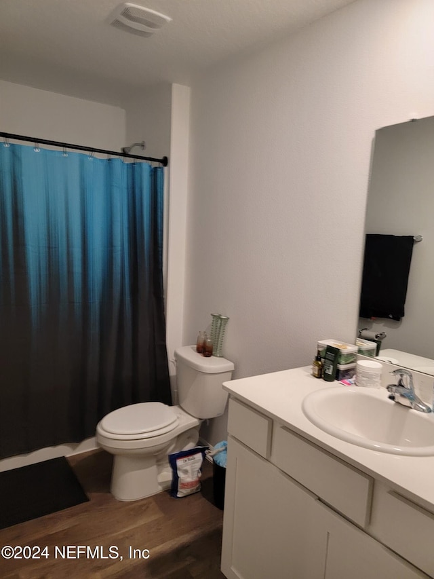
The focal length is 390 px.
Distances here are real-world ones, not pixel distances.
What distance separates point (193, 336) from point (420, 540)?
1.91m

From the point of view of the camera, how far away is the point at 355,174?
1.58m

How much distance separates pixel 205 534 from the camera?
1.85m

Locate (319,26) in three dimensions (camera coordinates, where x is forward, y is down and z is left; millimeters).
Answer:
(1699, -1139, -443)

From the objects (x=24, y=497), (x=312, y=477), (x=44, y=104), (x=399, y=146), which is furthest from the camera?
(x=44, y=104)

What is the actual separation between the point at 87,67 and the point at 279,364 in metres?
2.06

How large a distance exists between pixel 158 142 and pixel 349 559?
2.49 metres

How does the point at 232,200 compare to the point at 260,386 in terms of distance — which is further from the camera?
the point at 232,200

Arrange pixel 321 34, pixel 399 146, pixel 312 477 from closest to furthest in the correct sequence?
pixel 312 477 → pixel 399 146 → pixel 321 34

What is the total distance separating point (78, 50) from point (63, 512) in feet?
7.95

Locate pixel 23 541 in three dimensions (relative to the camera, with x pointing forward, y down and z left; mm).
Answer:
(1772, 1139, 876)

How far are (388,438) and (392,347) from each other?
35 centimetres

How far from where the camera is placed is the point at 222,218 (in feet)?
7.60

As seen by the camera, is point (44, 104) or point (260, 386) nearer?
point (260, 386)

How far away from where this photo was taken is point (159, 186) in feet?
8.41

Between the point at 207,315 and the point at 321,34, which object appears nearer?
the point at 321,34

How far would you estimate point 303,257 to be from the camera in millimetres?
1811

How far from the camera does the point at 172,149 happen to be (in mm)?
2553

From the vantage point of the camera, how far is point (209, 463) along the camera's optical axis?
2465 millimetres

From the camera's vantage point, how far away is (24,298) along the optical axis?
7.18 ft

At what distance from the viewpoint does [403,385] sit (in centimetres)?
132

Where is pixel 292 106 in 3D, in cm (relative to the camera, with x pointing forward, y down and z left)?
(184, -86, -35)

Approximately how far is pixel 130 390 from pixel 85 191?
1.29 meters
